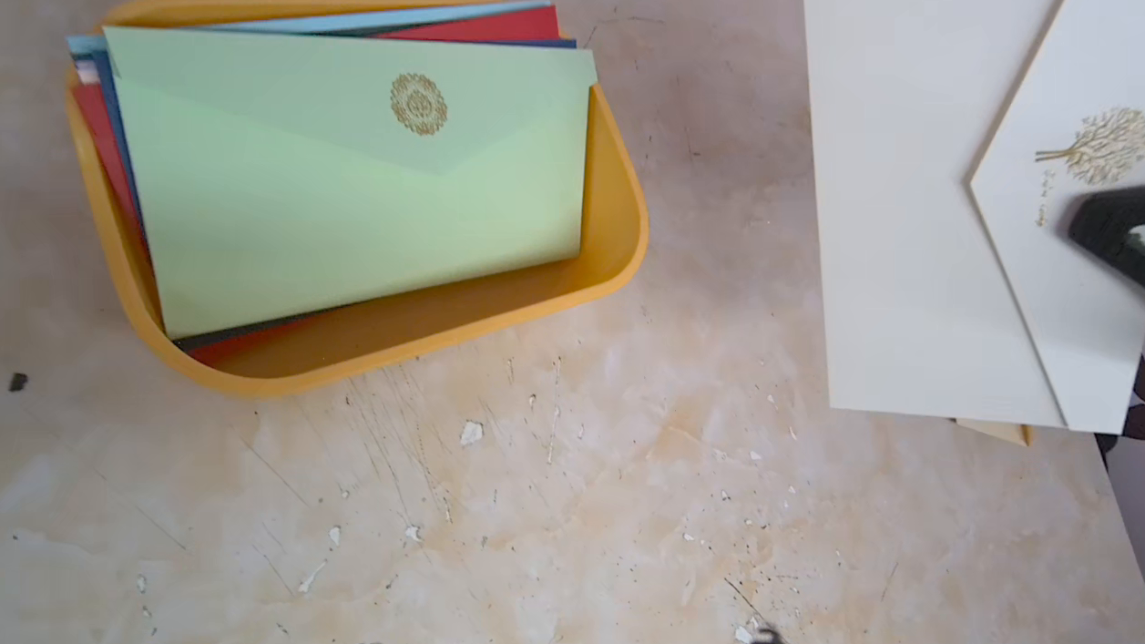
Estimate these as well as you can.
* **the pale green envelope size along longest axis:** 21.7 cm.
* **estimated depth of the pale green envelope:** 25.9 cm.
